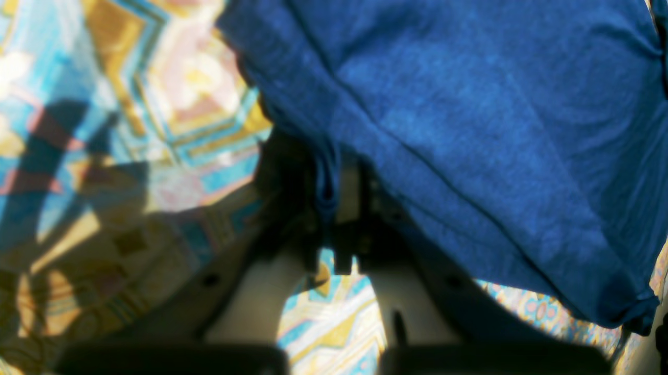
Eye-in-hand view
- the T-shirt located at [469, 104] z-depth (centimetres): 15
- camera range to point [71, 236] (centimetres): 8
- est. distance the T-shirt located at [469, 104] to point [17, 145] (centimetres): 17
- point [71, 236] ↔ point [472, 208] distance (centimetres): 18
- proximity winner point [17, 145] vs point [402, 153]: point [17, 145]
